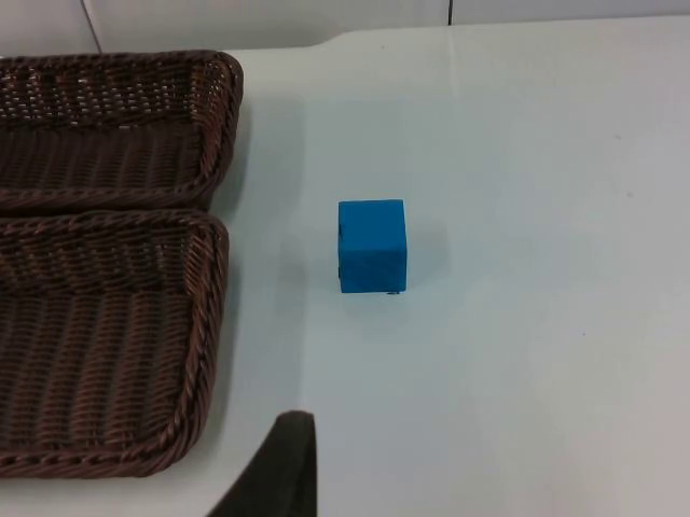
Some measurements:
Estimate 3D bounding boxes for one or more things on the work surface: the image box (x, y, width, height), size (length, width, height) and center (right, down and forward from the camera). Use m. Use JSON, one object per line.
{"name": "blue cube", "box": [339, 200, 69, 93], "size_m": [0.049, 0.047, 0.048], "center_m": [0.020, -0.007, 0.483]}

